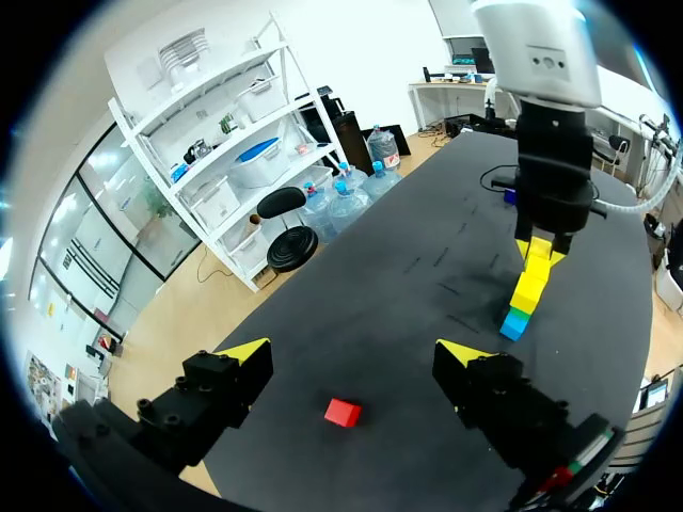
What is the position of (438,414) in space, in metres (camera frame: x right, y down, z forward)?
(0.103, 0.184, 0.208)

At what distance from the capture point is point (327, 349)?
318 millimetres

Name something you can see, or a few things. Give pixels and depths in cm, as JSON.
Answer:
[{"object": "red cube", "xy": [342, 411], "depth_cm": 22.4}]

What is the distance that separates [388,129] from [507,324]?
217.8 centimetres

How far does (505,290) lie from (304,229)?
43.85 inches

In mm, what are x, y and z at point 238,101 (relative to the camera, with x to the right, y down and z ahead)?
(-699, -981, 998)

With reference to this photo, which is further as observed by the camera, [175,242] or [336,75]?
[175,242]

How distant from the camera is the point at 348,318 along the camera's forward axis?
343 millimetres

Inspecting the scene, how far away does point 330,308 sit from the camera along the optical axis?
36.5 centimetres

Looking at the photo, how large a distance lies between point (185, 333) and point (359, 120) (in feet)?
9.078

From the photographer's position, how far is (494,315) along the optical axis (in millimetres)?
261

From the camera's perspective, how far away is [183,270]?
2430mm

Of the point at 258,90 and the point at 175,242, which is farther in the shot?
the point at 175,242

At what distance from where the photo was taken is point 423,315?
0.997 feet

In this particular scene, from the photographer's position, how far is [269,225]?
4.710ft

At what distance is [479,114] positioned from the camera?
222.2 cm

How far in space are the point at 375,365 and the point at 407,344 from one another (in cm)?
5.2

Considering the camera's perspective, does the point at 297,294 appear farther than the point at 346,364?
Yes
